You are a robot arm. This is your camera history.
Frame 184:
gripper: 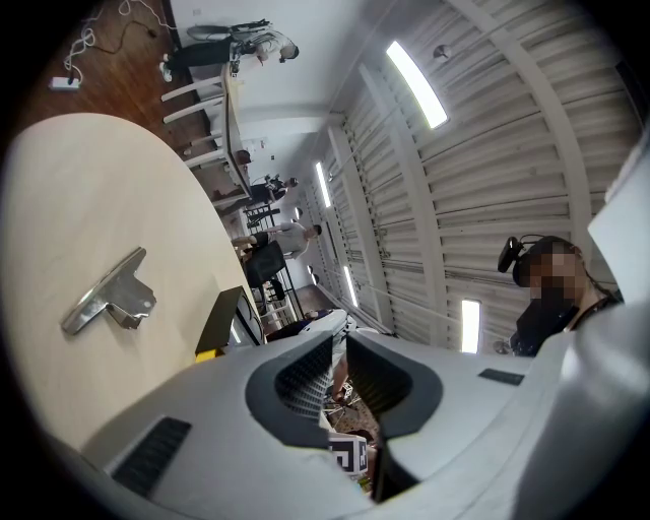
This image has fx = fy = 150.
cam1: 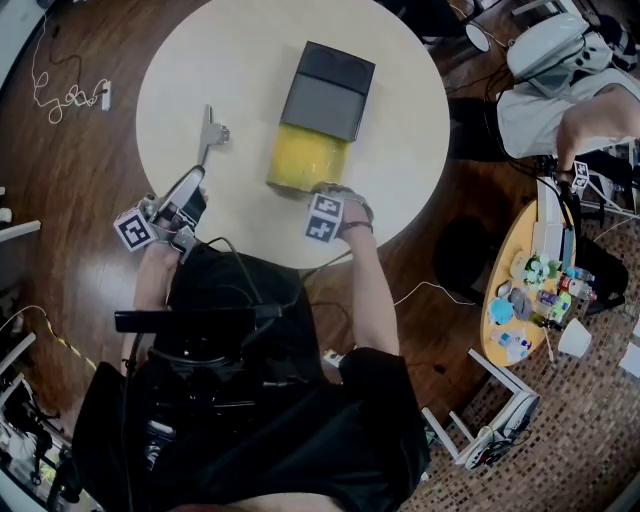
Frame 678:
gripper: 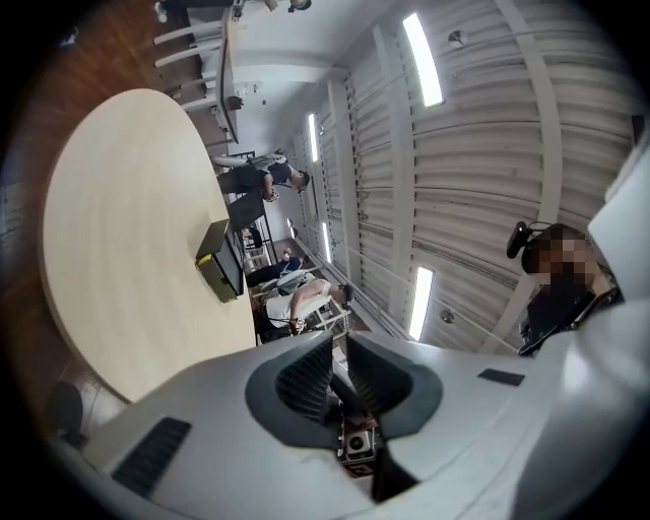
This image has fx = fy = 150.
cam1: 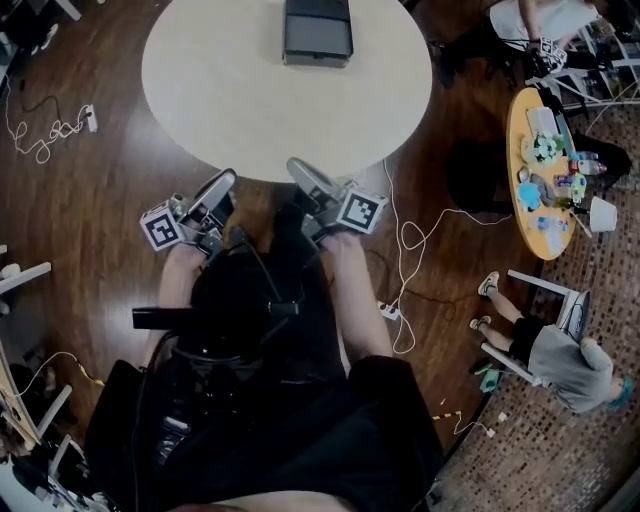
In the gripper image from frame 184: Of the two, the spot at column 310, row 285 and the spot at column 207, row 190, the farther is the spot at column 310, row 285.
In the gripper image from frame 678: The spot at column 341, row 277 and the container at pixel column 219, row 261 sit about 3.8 m from each other.
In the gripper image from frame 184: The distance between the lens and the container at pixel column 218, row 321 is 0.3 m.
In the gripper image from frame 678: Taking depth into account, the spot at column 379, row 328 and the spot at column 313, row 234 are 3.0 m apart.
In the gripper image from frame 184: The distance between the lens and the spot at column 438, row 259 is 1.9 m.
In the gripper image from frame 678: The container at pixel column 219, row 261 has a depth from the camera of 0.4 m.
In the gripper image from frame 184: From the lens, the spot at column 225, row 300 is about 0.4 m away.
